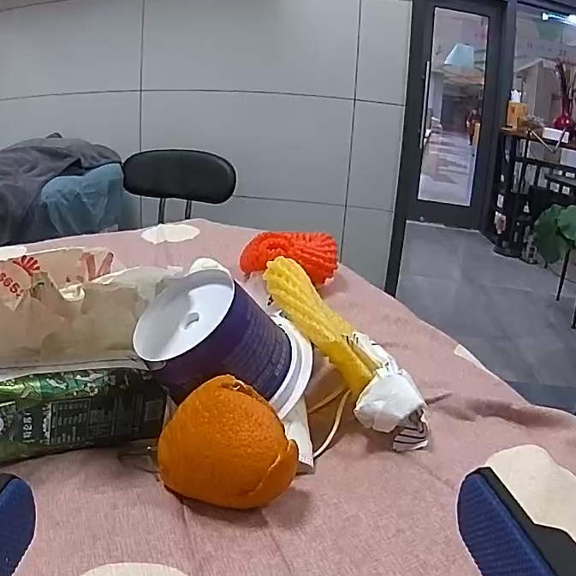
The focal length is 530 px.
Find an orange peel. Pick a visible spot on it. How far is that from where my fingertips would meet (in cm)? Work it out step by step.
Where the fingertips would meet: pixel (248, 464), depth: about 13.1 cm
Orange peel: pixel (228, 455), depth: about 21.4 cm
Forward = object depth - fingertip depth = 21.4 - 13.1 = 8.3 cm
Right of the fingertips: about -0.9 cm
Down from the fingertips: about 1.9 cm
Total distance = sqrt(forward^2 + right^2 + down^2) = sqrt(8.3^2 + (-0.9)^2 + 1.9^2) = 8.6 cm
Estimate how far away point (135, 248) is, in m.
0.545
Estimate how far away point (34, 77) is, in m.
1.372
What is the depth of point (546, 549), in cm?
7.6
